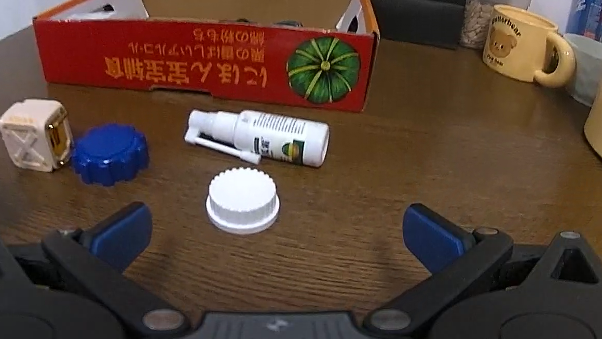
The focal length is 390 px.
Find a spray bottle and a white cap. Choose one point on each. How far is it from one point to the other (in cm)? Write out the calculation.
Spray bottle: at (250, 134), depth: about 25.3 cm
White cap: at (241, 205), depth: about 20.2 cm
Gap across the image: about 3.5 cm
Depth gap = 25.3 - 20.2 = 5.1 cm
Distance = sqrt(gap across the image^2 + depth gap^2) = sqrt(3.5^2 + 5.1^2) = 6.2 cm
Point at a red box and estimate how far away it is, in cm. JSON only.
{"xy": [132, 34], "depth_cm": 31.4}
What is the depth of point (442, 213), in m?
0.220
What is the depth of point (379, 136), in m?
0.296
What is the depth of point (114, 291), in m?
0.063
